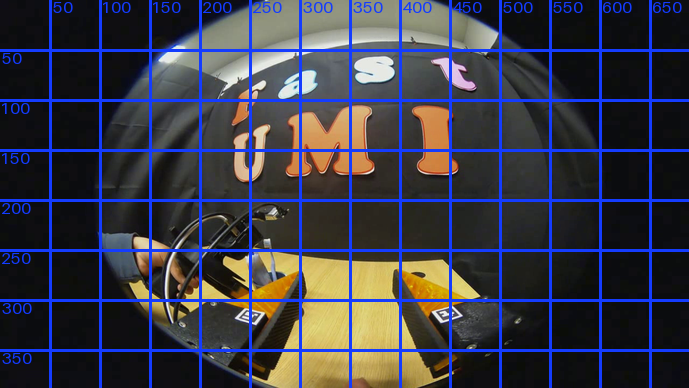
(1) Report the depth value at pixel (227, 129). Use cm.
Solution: 77.2 cm
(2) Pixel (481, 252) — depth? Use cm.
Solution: 45.4 cm
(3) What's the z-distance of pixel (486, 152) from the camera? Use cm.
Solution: 41.2 cm
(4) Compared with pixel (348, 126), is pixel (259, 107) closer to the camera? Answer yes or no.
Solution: No
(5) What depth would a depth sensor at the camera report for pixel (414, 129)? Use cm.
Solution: 49.1 cm
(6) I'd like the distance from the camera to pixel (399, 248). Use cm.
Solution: 56.2 cm
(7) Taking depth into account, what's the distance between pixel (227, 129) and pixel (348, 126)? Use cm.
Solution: 77.7 cm
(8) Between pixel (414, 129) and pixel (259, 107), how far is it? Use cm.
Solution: 77.8 cm
